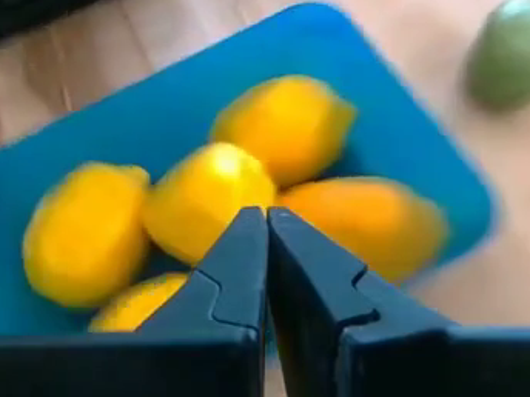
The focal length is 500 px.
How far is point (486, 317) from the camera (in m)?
0.211
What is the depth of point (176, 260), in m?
0.225
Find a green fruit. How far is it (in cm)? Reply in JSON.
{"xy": [529, 40], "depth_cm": 22.9}
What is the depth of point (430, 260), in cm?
18.1
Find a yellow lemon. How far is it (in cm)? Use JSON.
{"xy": [87, 242], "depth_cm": 21.1}
